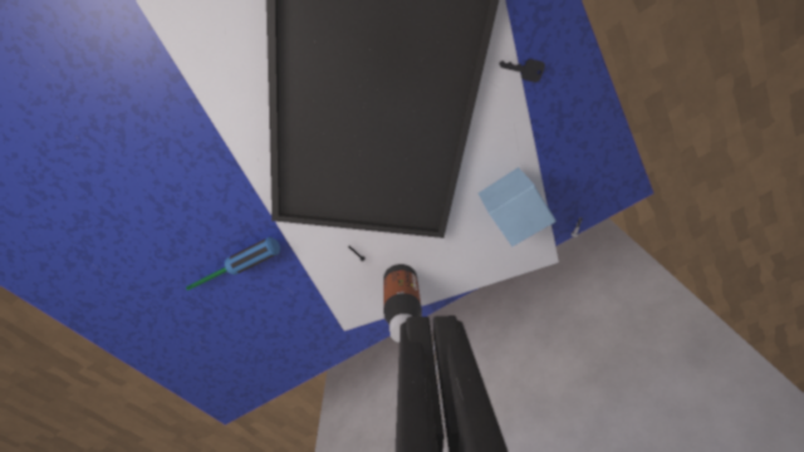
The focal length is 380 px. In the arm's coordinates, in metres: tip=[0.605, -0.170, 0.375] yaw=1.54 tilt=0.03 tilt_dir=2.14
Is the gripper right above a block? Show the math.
Block: pixel (516, 206)
Where the gripper would land: (396, 106)
Gap right in the image ≈ 0.121 m
Gap up in the image ≈ -0.091 m
Image right, in the arm's axes = (cos(yaw), sin(yaw)) = (cos(1.54), sin(1.54)) = (0.031, 1.000)
Image up, in the arm's axes = (-sin(yaw), cos(yaw)) = (-1.000, 0.031)
Move = gap right * image right + gap up * image up = 0.121 * (0.031, 1.000) + (-0.091) * (-1.000, 0.031) = (0.095, 0.118) m
Goal = tip + move = (0.605, -0.170) + (0.095, 0.118) = (0.700, -0.052) m
Distance to move = sqrt(0.095^2 + 0.118^2) = 0.151 m
Lined up (within 0.02 m)? 0.151 >= 0.02, so no
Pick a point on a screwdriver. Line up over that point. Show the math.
Screwdriver: pixel (244, 260)
Where the gripper would land: (396, 106)
Gap right in the image ≈ -0.181 m
Gap up in the image ≈ -0.166 m
Image right, in the arm's axes = (cos(yaw), sin(yaw)) = (cos(1.54), sin(1.54)) = (0.031, 1.000)
Image up, in the arm's axes = (-sin(yaw), cos(yaw)) = (-1.000, 0.031)
Move = gap right * image right + gap up * image up = -0.181 * (0.031, 1.000) + (-0.166) * (-1.000, 0.031) = (0.160, -0.186) m
Goal = tip + move = (0.605, -0.170) + (0.160, -0.186) = (0.765, -0.356) m
Distance to move = sqrt(0.160^2 + (-0.186)^2) = 0.245 m
Lined up already (within 0.02 m)? 0.245 >= 0.02, so no
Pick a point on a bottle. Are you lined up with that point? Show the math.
Bottle: pixel (400, 296)
Where the gripper would land: (396, 106)
Gap right in the image ≈ -0.001 m
Gap up in the image ≈ -0.195 m
Image right, in the arm's axes = (cos(yaw), sin(yaw)) = (cos(1.54), sin(1.54)) = (0.031, 1.000)
Image up, in the arm's axes = (-sin(yaw), cos(yaw)) = (-1.000, 0.031)
Move = gap right * image right + gap up * image up = -0.001 * (0.031, 1.000) + (-0.195) * (-1.000, 0.031) = (0.195, -0.007) m
Goal = tip + move = (0.605, -0.170) + (0.195, -0.007) = (0.800, -0.177) m
Distance to move = sqrt(0.195^2 + (-0.007)^2) = 0.195 m
Lined up (within 0.02 m)? 0.195 >= 0.02, so no
